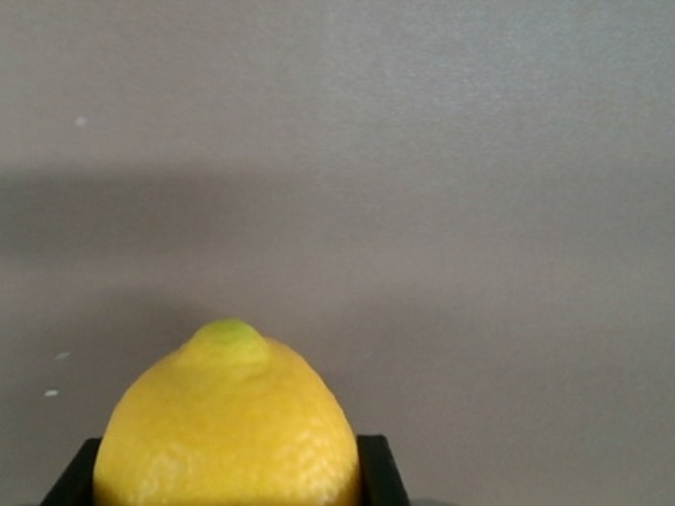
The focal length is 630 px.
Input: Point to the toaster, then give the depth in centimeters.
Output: I can't tell, because I don't see any toaster.
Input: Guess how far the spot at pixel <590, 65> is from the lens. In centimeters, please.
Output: It's 21.3 centimetres away.
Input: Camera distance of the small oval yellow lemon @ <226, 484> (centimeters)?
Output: The camera is 11.5 centimetres from the small oval yellow lemon @ <226, 484>.
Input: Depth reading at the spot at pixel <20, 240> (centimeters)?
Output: That's 20.3 centimetres.
